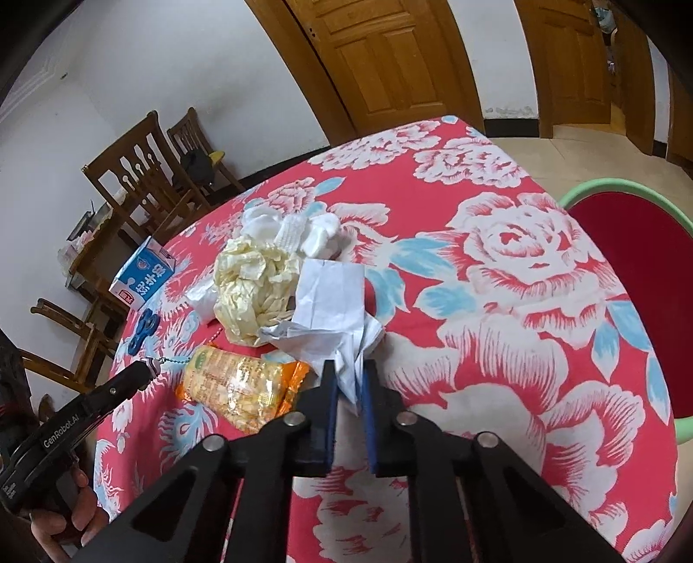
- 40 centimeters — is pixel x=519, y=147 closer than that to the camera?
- Nope
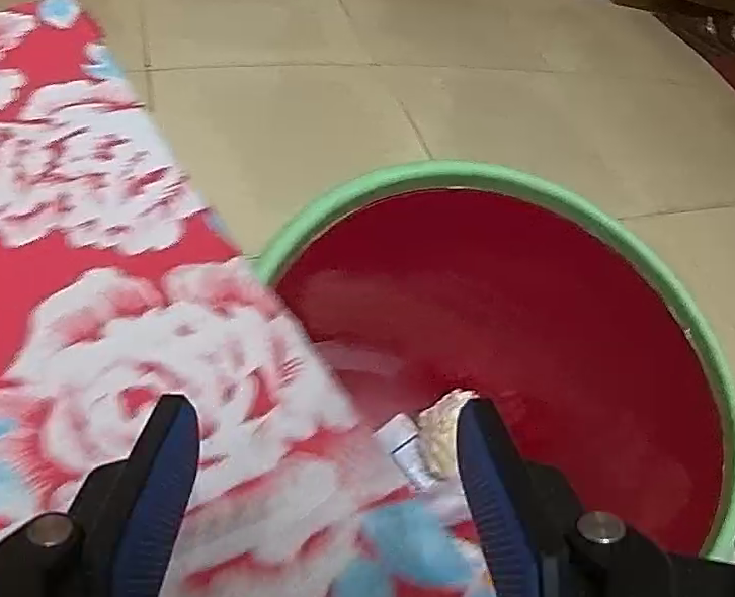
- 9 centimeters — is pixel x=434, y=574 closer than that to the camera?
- Nope
